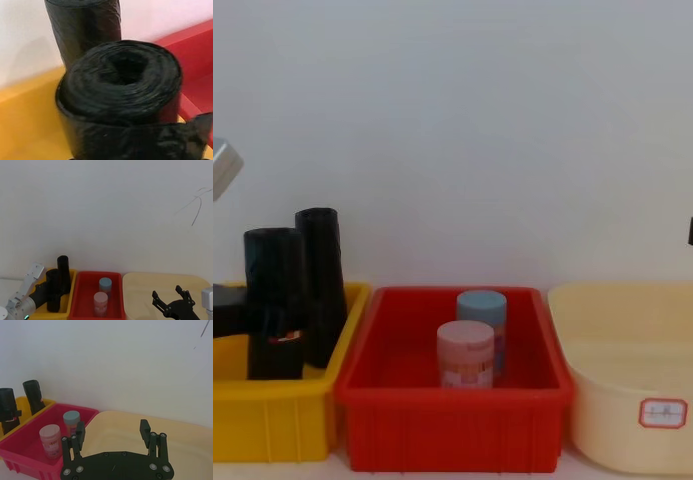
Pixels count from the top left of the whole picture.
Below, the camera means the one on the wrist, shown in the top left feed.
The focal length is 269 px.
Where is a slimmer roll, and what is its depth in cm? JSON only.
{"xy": [83, 5], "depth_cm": 14.0}
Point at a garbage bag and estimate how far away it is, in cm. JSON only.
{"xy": [120, 103], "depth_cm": 9.0}
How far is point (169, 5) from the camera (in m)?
0.266
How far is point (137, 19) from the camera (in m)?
0.261
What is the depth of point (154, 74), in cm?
9.7
